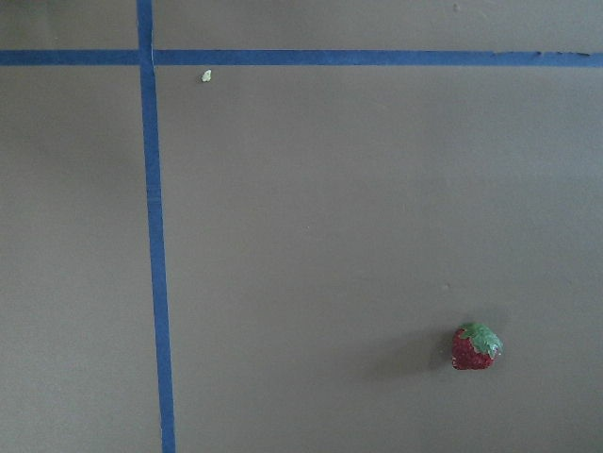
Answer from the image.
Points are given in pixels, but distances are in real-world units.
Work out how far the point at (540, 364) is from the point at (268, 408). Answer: 20.8 centimeters
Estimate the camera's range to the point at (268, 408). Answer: 32.2 centimeters
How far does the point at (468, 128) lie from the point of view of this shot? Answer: 30.3 centimeters
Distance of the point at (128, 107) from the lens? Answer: 28.7 centimeters
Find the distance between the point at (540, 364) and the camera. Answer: 33.1 centimeters
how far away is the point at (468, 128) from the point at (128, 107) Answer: 23.0 centimeters
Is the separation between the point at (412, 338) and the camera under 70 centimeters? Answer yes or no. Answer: yes
